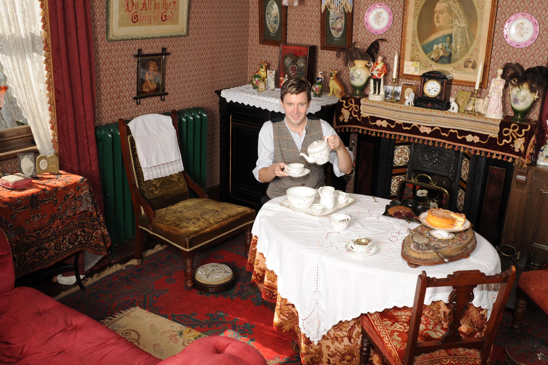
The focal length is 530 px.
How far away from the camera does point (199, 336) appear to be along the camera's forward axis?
147 inches

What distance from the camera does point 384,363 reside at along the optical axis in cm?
309

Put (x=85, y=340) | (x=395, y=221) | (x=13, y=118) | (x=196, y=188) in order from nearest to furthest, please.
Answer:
(x=85, y=340) < (x=395, y=221) < (x=13, y=118) < (x=196, y=188)

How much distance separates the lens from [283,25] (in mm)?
6077

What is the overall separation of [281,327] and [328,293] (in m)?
0.55

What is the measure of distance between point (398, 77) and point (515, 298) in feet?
8.09

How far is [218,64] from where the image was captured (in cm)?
599

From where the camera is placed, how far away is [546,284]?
11.6ft

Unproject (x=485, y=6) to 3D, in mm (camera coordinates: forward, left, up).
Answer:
(4847, -1959, 1632)

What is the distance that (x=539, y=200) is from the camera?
465 centimetres

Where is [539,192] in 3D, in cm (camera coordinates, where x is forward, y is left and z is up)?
(464, -234, -9)

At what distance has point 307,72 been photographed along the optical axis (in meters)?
5.92

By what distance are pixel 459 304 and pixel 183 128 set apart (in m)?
3.58

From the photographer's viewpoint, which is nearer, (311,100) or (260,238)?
(260,238)

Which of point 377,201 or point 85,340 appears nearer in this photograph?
point 85,340

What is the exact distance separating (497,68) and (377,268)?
298cm

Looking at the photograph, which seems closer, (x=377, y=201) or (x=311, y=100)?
(x=377, y=201)

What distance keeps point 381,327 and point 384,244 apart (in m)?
0.50

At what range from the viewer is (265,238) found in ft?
11.3

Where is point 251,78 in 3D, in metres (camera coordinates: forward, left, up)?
(6.28, 0.26, 1.23)

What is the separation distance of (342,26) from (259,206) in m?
2.15

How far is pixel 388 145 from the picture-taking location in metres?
5.42

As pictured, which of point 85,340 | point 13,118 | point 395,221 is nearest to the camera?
point 85,340
